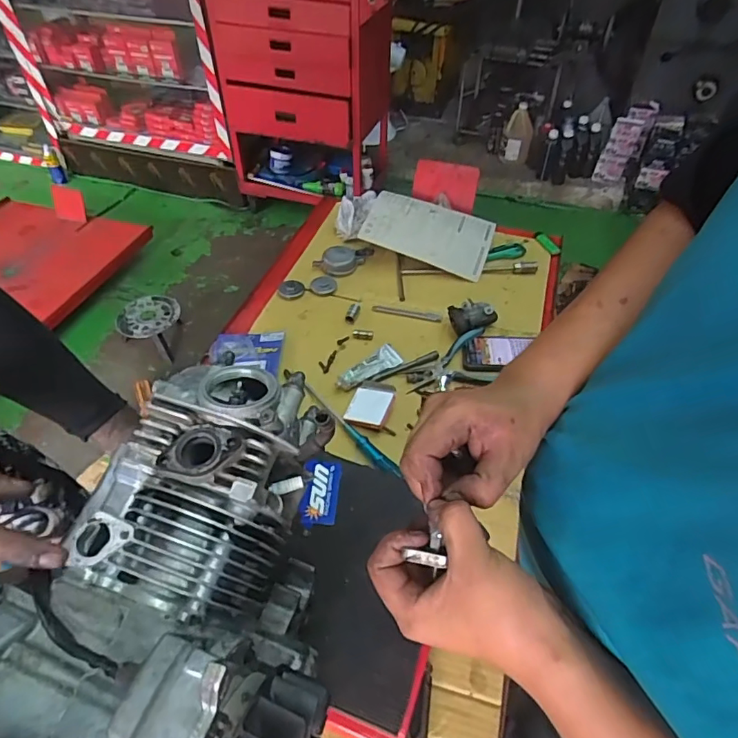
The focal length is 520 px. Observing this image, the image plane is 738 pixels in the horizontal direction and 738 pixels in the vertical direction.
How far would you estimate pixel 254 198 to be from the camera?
2.512 meters

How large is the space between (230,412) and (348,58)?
1.971 meters

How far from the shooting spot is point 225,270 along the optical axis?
7.507ft

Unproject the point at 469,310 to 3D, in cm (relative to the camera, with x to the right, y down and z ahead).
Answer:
(18.8, -11.1, 97.9)

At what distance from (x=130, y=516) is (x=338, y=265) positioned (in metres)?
0.828

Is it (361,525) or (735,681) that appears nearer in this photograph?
(735,681)

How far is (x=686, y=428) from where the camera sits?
258 millimetres

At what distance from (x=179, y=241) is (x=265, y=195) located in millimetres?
463

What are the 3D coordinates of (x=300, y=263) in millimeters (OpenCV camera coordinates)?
(-147, -226, 1115)

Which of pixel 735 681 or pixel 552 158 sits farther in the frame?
pixel 552 158

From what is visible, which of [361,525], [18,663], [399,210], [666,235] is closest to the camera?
[18,663]

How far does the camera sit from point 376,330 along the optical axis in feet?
3.267

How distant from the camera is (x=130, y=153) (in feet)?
8.353

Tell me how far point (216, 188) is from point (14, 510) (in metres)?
2.060

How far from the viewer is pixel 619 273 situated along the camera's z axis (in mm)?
427

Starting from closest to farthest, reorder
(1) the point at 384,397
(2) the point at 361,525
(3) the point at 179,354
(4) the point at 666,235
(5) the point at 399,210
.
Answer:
(4) the point at 666,235, (2) the point at 361,525, (1) the point at 384,397, (5) the point at 399,210, (3) the point at 179,354

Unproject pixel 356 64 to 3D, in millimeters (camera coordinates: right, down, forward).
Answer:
(-46, -1148, 1966)

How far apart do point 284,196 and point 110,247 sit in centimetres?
81.2

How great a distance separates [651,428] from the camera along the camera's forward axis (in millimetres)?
283

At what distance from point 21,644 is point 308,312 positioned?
776 mm

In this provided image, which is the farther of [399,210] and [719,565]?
[399,210]

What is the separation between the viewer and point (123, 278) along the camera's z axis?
7.068 ft

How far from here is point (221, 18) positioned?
196.0 cm
